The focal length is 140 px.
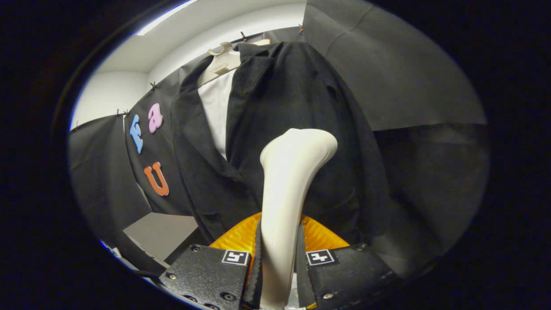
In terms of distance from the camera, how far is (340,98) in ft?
0.523

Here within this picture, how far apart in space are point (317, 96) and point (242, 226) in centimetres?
18.8

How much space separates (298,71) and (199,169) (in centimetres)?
24.8

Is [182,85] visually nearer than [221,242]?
No

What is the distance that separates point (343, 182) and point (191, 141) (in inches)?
10.02

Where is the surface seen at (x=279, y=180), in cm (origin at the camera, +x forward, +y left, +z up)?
(12.4, -0.4, -2.6)

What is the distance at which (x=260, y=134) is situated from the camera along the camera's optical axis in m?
0.197

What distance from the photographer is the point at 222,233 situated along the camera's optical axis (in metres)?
0.247

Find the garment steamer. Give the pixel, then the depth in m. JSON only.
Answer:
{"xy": [288, 190], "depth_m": 0.119}

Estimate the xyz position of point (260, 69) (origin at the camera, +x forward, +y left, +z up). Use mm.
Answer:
(168, 24, 141)

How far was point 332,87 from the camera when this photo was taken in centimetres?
15.7

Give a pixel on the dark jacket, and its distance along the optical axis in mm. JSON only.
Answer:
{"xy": [295, 110], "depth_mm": 169}

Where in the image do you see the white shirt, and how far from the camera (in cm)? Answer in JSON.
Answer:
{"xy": [215, 102], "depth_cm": 23.1}

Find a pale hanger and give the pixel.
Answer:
(222,62)

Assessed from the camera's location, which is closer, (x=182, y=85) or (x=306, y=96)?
(x=306, y=96)

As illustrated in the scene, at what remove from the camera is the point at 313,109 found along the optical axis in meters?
0.166

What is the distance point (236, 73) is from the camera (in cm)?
18.3

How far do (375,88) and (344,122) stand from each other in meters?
0.236

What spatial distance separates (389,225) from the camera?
0.535ft

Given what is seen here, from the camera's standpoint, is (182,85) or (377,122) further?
(377,122)

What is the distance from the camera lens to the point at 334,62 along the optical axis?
1.032ft
